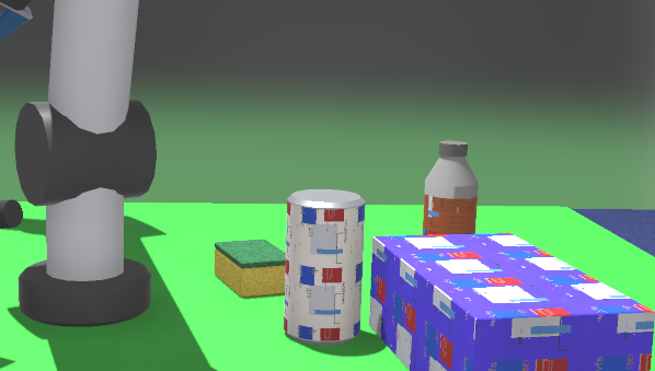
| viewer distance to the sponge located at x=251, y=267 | 96.1 cm |
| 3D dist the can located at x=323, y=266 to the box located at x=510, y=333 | 20.2 cm |
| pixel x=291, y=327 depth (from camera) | 84.7 cm |
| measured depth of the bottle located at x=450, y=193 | 106.1 cm |
